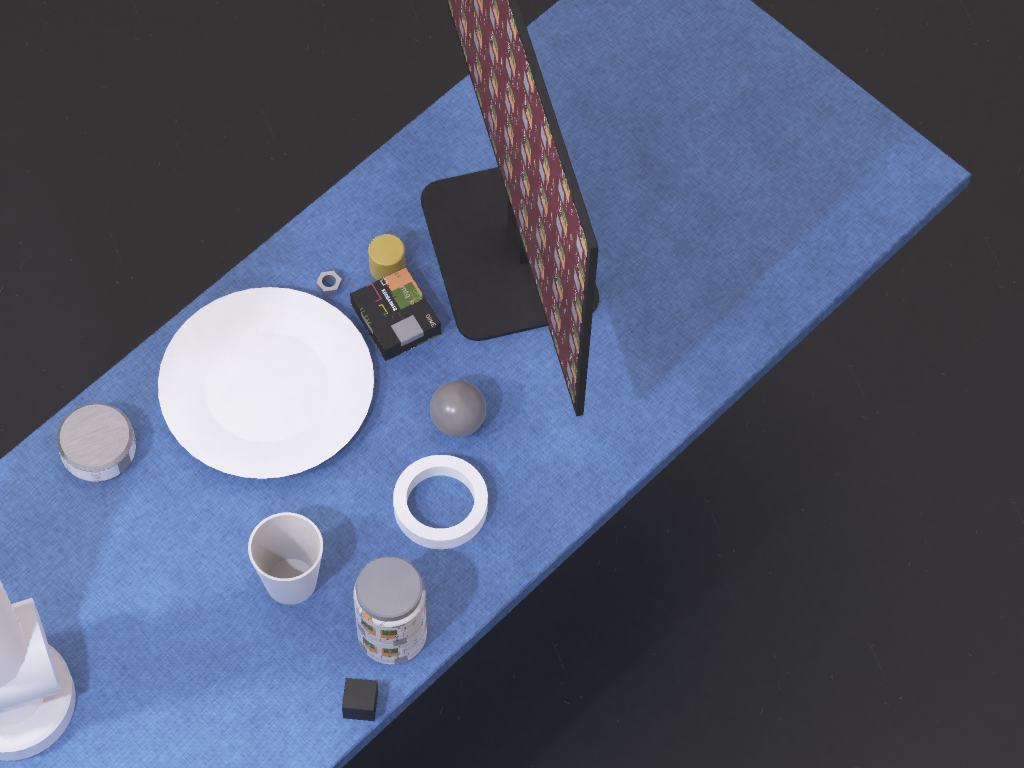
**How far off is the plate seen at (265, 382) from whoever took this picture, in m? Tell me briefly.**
In this image, the depth of the plate seen at (265, 382) is roughly 2.87 m.

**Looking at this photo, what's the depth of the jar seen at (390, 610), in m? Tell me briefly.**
Seen from the camera, the jar seen at (390, 610) lies at a depth of 2.60 m.

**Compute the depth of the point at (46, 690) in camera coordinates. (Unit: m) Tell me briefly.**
The point at (46, 690) is at a depth of 2.56 m.

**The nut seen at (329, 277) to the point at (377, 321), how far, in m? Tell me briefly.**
The 3D distance between the nut seen at (329, 277) and the point at (377, 321) comes to 0.09 m.

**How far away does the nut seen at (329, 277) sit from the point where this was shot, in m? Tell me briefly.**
Looking through the camera, the nut seen at (329, 277) is about 2.93 m away.

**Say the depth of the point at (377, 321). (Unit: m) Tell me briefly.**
The point at (377, 321) has a depth from the camera of 2.88 m.

